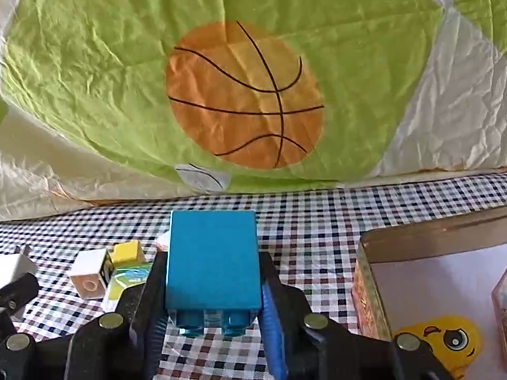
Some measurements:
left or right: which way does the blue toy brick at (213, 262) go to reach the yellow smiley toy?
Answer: Right.
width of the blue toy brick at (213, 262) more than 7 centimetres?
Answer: No.
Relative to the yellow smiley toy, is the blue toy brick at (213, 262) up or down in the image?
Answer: Up.
